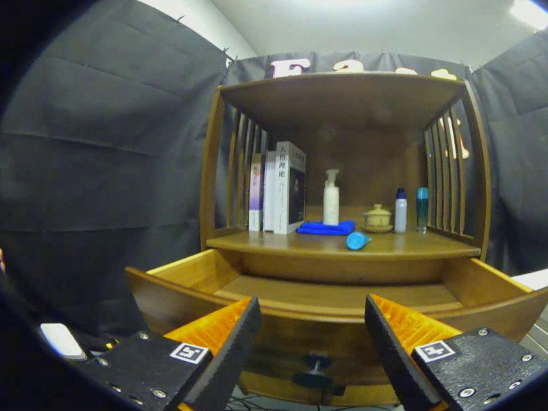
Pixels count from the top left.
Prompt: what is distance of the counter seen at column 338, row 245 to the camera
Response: 415 mm

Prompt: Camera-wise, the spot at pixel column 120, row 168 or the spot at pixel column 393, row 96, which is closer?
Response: the spot at pixel column 393, row 96

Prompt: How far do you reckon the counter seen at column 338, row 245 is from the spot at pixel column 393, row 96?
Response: 407 mm

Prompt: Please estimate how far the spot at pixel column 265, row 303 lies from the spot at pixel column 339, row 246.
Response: 188 mm

